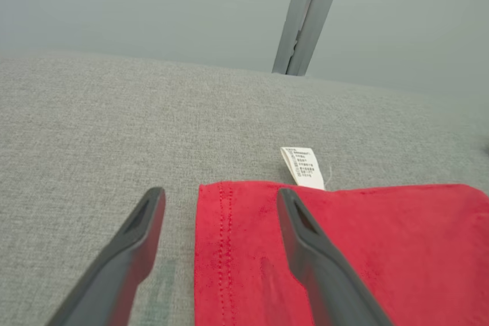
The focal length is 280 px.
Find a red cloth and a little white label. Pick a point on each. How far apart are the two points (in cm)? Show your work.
Red cloth: at (463, 257), depth ~ 14.8 cm
Little white label: at (300, 158), depth ~ 17.6 cm
Difference in the image plane ~ 10.0 cm
Depth difference = 17.6 - 14.8 = 2.8 cm
Total distance = sqrt(difference in the image plane**2 + depth difference**2) = sqrt(10.0**2 + 2.8**2) = 10.4 cm
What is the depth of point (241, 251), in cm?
13.5
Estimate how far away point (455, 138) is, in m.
0.246
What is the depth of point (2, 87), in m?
0.224
